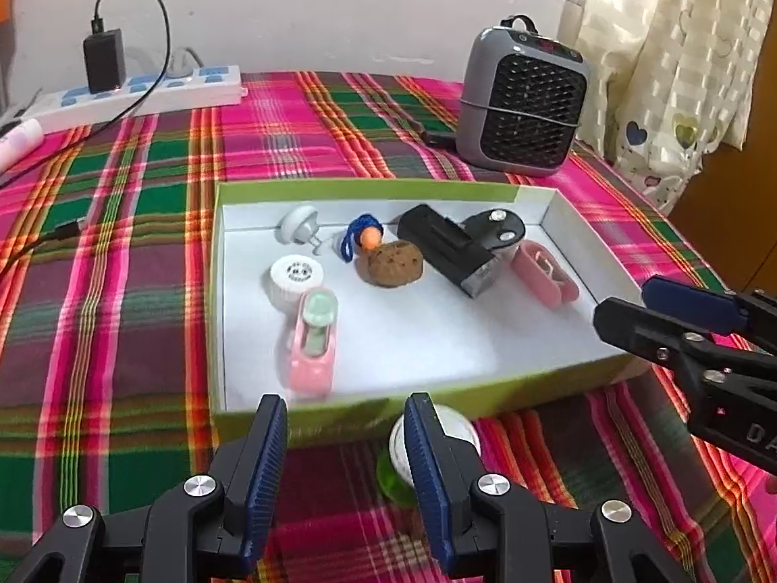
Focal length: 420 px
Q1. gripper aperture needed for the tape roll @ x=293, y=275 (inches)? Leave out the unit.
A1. 1.2

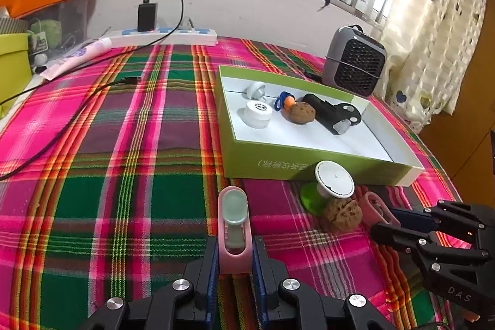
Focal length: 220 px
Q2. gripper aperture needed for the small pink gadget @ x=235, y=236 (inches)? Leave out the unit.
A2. 0.7

